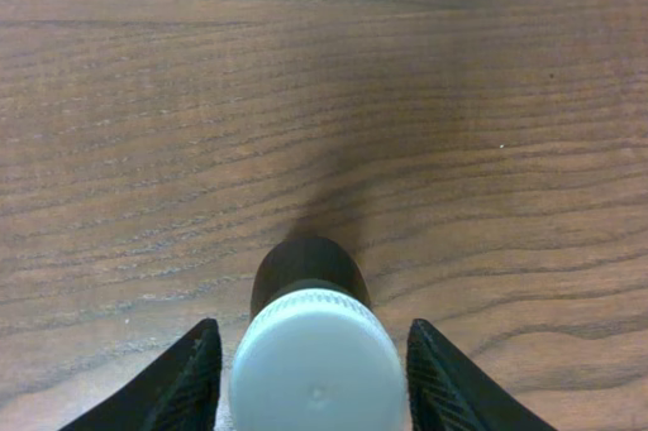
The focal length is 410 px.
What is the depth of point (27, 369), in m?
0.175
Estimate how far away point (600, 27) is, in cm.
19.1
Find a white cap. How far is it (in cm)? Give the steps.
Pixel: (315, 376)
Endpoints: (234, 359), (398, 359)
Size in the image = 398 - 234 = 164 px
Physical size ≈ 2.7 cm
Depth = focal length · physical size / size in the image = 410 · 2.7 / 164 = 6.8 cm
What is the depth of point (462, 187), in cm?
18.3
